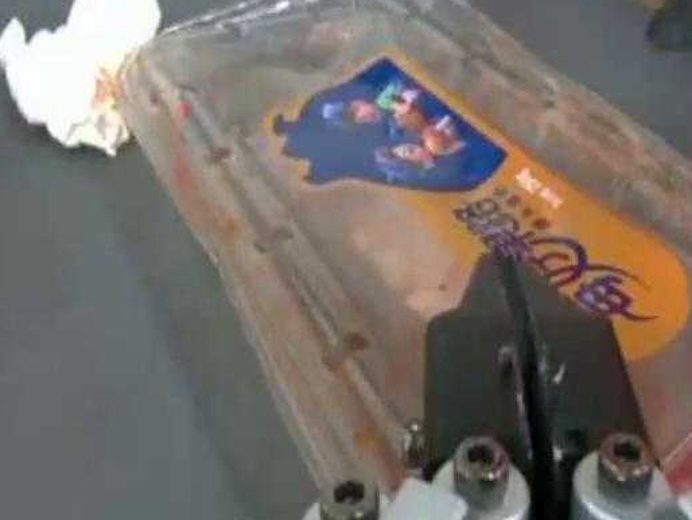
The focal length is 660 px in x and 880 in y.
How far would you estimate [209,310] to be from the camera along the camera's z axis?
18.9cm

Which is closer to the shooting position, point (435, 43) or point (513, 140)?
point (513, 140)

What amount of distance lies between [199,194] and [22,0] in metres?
0.182

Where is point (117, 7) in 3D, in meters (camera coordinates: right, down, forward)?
(-0.082, -0.069, 0.259)

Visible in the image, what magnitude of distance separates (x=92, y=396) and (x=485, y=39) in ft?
0.629

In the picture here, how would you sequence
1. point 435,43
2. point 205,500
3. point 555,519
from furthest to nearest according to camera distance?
point 435,43 > point 205,500 > point 555,519

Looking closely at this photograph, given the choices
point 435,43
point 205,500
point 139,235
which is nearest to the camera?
point 205,500

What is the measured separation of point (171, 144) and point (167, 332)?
68mm

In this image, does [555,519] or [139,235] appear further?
[139,235]

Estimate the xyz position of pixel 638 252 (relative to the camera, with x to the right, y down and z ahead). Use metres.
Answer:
(0.091, -0.002, 0.194)

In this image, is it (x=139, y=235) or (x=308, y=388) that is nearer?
(x=308, y=388)

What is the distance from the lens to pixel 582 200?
8.39 inches

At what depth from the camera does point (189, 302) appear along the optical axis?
19.1 cm

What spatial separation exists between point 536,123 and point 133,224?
139 millimetres

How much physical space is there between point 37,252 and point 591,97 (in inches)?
7.63

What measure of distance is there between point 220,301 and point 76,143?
3.63 inches

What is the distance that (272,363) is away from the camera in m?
0.176

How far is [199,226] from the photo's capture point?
213mm

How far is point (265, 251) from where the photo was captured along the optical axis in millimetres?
202

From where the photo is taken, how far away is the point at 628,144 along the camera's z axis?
0.220 m

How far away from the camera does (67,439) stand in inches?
6.39

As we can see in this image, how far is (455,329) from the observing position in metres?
0.121

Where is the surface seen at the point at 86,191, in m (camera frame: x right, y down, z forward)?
(-0.083, -0.016, 0.231)
